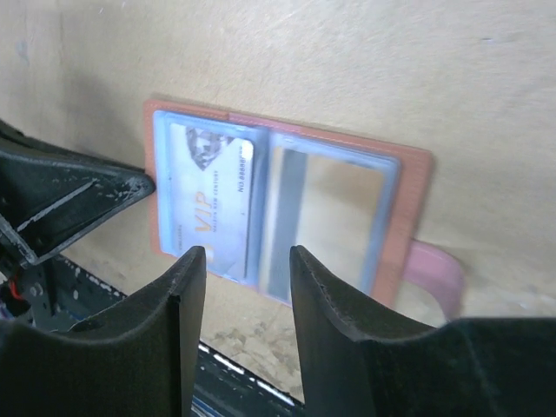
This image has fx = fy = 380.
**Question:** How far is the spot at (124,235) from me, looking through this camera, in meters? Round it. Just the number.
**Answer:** 0.28

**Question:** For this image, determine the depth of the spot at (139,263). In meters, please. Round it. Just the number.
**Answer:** 0.28

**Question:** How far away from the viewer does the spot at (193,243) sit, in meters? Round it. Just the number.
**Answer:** 0.24

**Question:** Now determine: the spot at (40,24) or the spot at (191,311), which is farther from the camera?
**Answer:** spot at (40,24)

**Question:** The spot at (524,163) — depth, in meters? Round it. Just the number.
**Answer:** 0.14

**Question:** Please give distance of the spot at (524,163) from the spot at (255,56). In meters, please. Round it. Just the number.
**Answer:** 0.12

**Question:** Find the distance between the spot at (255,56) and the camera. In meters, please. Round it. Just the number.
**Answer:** 0.18

